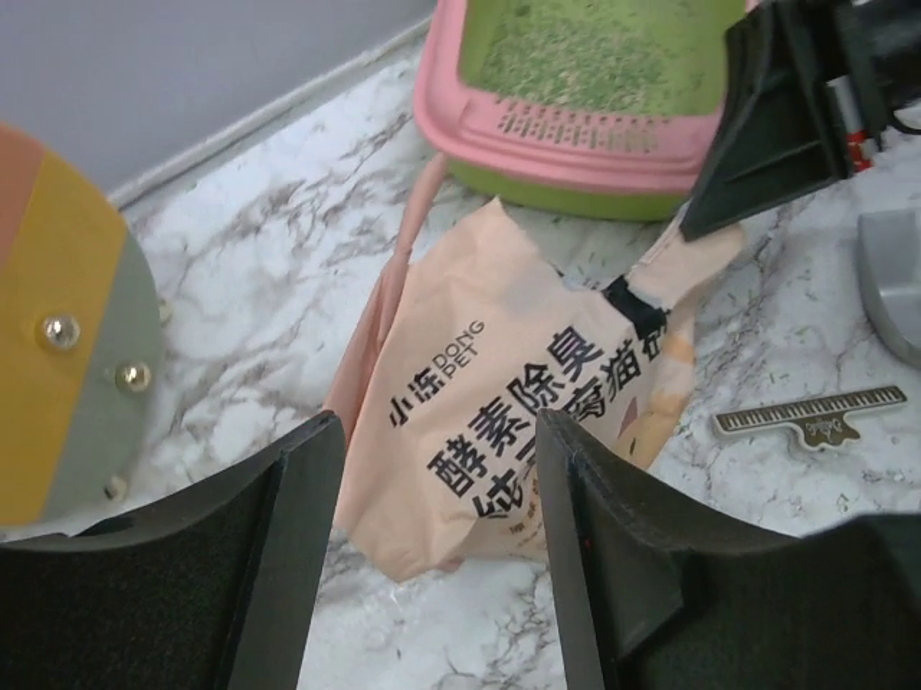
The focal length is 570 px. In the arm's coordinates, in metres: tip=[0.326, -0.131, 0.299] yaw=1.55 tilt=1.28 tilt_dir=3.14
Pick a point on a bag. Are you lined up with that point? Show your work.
Bag: at (475, 338)
Going straight down, the gripper lands at: (462, 495)
Error right in the picture ≈ 0.006 m
Error up in the picture ≈ 0.078 m
Picture right, in the arm's axes = (cos(yaw), sin(yaw)) = (cos(1.55), sin(1.55)) = (0.021, 1.000)
Picture up, in the arm's axes = (-sin(yaw), cos(yaw)) = (-1.000, 0.021)
Move = error right · picture right + error up · picture up = 0.006 · (0.021, 1.000) + 0.078 · (-1.000, 0.021) = (-0.078, 0.008) m
New position = tip + move = (0.326, -0.131) + (-0.078, 0.008) = (0.248, -0.123) m
Length of the move = √((-0.078)² + 0.008²) = 0.078 m
Lined up (within 0.02 m)? 0.078 ≥ 0.02, so no
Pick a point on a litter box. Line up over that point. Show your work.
Litter box: at (528, 104)
Going straight down, the gripper lands at: (462, 495)
Error right in the picture ≈ 0.051 m
Error up in the picture ≈ 0.319 m
Picture right, in the arm's axes = (cos(yaw), sin(yaw)) = (cos(1.55), sin(1.55)) = (0.021, 1.000)
Picture up, in the arm's axes = (-sin(yaw), cos(yaw)) = (-1.000, 0.021)
Move = error right · picture right + error up · picture up = 0.051 · (0.021, 1.000) + 0.319 · (-1.000, 0.021) = (-0.318, 0.058) m
New position = tip + move = (0.326, -0.131) + (-0.318, 0.058) = (0.008, -0.073) m
Length of the move = √((-0.318)² + 0.058²) = 0.323 m
Lined up before moving (within 0.02 m)? 0.323 ≥ 0.02, so no
